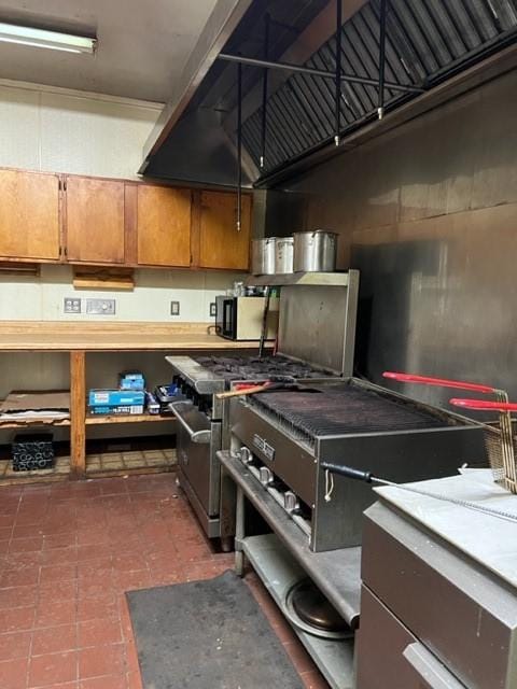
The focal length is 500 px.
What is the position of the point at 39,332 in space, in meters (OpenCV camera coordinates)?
(-1.66, -0.09, 3.79)

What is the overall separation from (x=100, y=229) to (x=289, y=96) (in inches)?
63.5

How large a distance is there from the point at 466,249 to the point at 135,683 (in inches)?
77.8

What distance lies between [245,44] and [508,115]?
1.49 meters

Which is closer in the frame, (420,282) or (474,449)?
(474,449)

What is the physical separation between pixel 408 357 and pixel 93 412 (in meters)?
2.29

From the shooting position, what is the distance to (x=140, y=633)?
1.91 m

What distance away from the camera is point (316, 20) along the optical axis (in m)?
2.30

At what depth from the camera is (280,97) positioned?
2.99 m

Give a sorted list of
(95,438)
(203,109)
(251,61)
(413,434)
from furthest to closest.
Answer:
1. (95,438)
2. (203,109)
3. (251,61)
4. (413,434)

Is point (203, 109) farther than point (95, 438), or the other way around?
point (95, 438)

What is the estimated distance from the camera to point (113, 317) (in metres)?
4.02

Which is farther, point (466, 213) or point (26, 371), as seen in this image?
point (26, 371)

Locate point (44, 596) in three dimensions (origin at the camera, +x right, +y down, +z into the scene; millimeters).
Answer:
(-913, 1079, 2143)

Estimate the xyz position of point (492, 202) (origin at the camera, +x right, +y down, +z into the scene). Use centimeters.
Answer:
(87, -53, 187)

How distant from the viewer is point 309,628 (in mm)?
1689

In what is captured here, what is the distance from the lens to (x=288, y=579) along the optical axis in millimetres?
1953

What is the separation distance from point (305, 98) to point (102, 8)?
44.8 inches

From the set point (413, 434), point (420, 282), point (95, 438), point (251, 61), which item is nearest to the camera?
point (413, 434)

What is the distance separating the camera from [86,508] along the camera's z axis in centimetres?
300

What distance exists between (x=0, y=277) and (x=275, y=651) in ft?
10.4

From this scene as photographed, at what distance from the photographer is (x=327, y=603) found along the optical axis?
6.11 feet

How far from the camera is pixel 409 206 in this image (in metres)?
2.35
